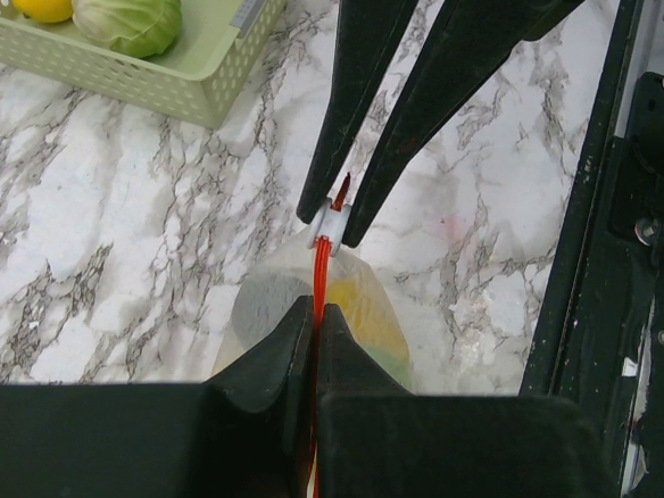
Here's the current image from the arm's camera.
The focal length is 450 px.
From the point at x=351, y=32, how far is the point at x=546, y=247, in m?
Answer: Just about 0.374 metres.
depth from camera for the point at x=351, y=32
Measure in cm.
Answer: The depth is 9.1 centimetres.
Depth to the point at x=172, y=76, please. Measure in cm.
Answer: Around 36.9 centimetres.
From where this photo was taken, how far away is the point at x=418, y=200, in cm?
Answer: 42.2 centimetres, roughly.
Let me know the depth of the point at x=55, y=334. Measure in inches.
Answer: Estimated at 14.7 inches.
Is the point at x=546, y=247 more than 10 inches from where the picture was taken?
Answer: yes
